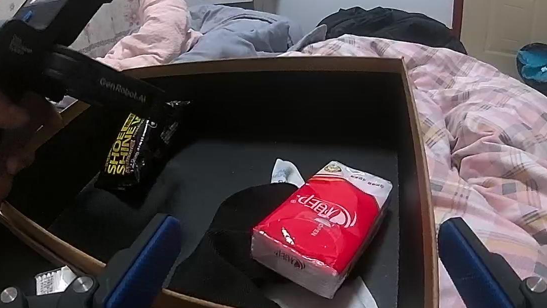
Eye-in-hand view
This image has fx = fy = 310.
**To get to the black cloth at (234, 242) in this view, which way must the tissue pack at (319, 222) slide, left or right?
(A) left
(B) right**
A

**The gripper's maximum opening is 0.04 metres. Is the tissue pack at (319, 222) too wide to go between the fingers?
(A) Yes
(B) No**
A

